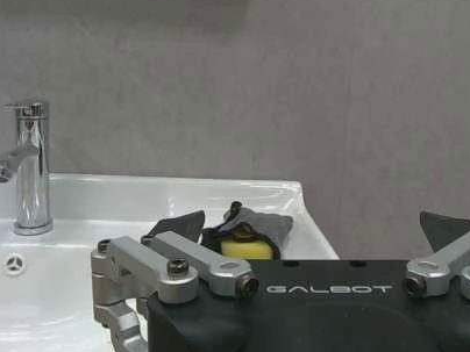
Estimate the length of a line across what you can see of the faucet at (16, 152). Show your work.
Physical span ≈ 18.6 cm
Opposite edges: (15, 104), (19, 234)
Apparent span = √((19 − 15)² + (234 − 104)²) = 130 px
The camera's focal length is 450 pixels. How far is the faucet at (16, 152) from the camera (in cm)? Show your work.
Distance from the camera = focal length × physical span / apparent span = 450 × 18.6 / 130 = 64.4 cm
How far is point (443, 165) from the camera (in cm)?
82.5
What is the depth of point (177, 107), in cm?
73.4
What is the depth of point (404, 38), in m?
0.788
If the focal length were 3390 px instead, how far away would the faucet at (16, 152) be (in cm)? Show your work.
Distance from the camera = focal length × physical span / apparent span = 3390 × 18.6 / 130 = 485.0 cm
